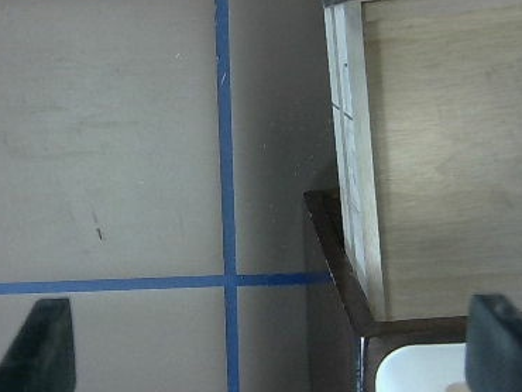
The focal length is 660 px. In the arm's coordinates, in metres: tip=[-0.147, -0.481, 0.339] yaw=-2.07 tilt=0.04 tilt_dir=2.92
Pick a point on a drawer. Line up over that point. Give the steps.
Drawer: pixel (495, 145)
Where the gripper would land: (243, 84)
Gap right in the image ≈ 0.138 m
Gap up in the image ≈ -0.018 m
Image right, in the arm's axes = (cos(yaw), sin(yaw)) = (cos(-2.07), sin(-2.07)) = (-0.479, -0.878)
Image up, in the arm's axes = (-sin(yaw), cos(yaw)) = (0.878, -0.479)
Move = gap right × image right + gap up × image up = 0.138 × (-0.479, -0.878) + (-0.018) × (0.878, -0.479) = (-0.082, -0.113) m
Goal = tip + move = (-0.147, -0.481) + (-0.082, -0.113) = (-0.229, -0.594) m
Length of the move = √((-0.082)² + (-0.113)²) = 0.140 m
Lined up already (within 0.02 m)? 0.140 ≥ 0.02, so no
